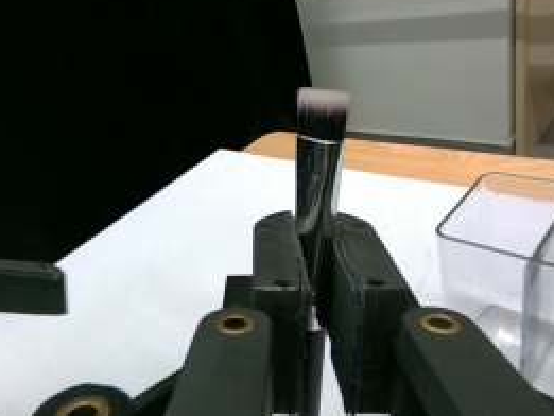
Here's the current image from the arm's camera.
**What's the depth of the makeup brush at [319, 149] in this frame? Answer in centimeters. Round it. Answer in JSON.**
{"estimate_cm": 9}

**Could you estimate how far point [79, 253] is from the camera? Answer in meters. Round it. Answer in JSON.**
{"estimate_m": 0.50}

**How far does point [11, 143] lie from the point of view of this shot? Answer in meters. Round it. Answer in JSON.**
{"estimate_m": 1.10}

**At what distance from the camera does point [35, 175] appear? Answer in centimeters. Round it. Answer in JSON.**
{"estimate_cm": 116}

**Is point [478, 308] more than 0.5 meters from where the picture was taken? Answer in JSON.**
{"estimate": false}

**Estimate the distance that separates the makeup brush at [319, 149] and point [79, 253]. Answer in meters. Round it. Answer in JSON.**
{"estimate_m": 0.47}

